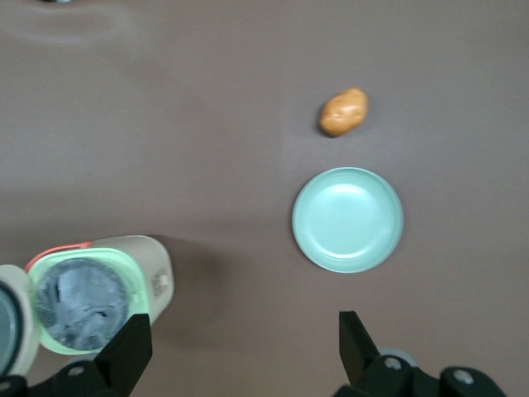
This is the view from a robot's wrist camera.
At the same range, which of the mint-green plate seen at (348, 210) or the potato would return fewer points to a depth camera? -> The potato.
If a sorter got both items wrong, which would it have put in the 'large' bin: the mint-green plate seen at (348, 210) or the potato? -> The potato.
If the robot shifts sideways to the camera's left, does it go away from or toward the mint-green plate seen at (348, 210)? -> Away from.
